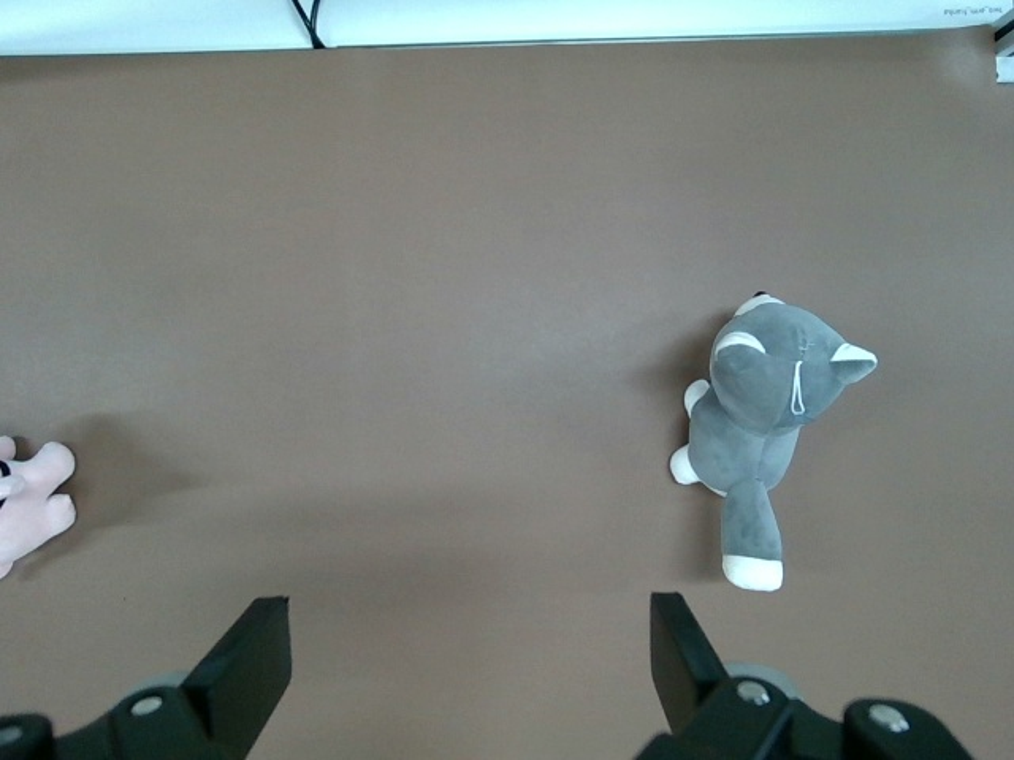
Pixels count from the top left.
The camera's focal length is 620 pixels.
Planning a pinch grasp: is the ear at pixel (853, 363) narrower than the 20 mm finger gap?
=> Nope.
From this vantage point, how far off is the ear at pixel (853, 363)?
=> 512 mm.
